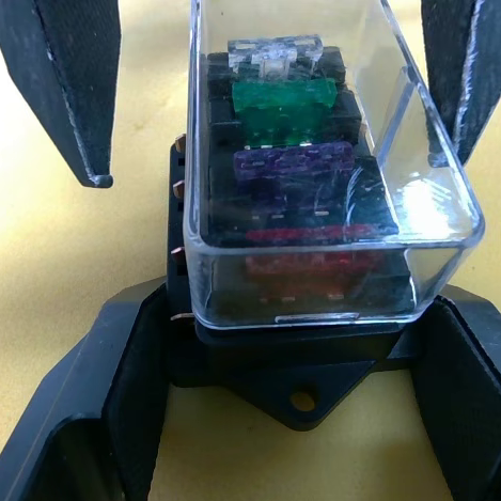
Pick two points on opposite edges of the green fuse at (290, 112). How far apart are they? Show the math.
Real span ~ 2.0 cm
Endpoints: (236, 115), (330, 111)
Apparent span = sqrt((330 - 236)**2 + (115 - 111)**2) = 94 px
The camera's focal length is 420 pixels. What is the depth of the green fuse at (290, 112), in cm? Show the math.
Depth = focal length * real span / apparent span = 420 * 2.0 / 94 = 8.9 cm
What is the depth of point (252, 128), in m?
0.084
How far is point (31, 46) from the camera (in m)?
0.063
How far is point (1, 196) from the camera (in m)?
0.121
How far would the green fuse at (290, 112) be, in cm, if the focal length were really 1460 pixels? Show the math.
Depth = focal length * real span / apparent span = 1460 * 2.0 / 94 = 31.1 cm
